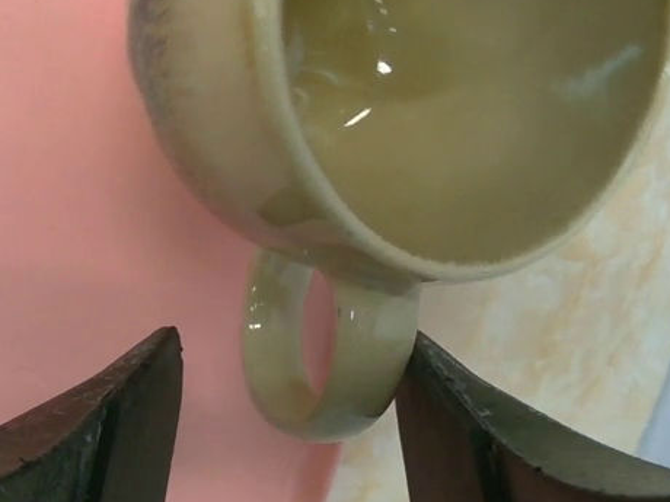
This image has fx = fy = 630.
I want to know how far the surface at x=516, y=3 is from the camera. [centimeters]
14.6 cm.
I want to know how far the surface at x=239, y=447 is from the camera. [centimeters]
20.0 cm.
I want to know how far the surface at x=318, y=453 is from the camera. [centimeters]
21.4 cm.
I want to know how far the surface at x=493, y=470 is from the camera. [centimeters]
7.7 cm.
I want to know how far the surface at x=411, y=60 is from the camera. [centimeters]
16.7 cm.
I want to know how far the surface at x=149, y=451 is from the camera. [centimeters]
11.2 cm.
